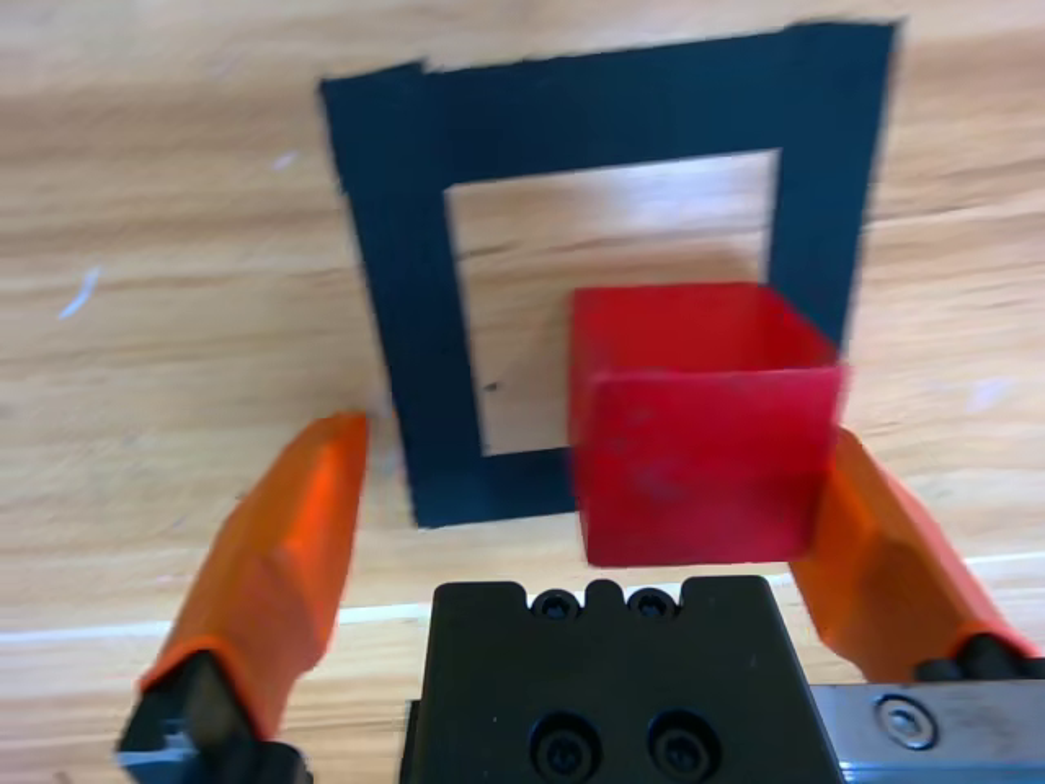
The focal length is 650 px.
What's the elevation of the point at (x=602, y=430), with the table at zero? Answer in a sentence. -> Its height is 0.041 metres.
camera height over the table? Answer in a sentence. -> The camera is at 0.127 metres.
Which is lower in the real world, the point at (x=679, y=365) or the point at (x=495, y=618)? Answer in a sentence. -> It's the point at (x=679, y=365).
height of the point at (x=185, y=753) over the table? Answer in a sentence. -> It's 0.084 metres up.
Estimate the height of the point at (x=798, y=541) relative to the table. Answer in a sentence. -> It's 0.041 metres up.
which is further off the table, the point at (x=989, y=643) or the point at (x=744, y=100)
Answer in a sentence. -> It's the point at (x=989, y=643).
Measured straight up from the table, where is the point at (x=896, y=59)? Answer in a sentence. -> It's 0.000 metres up.
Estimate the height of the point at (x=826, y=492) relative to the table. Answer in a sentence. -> It's 0.042 metres up.
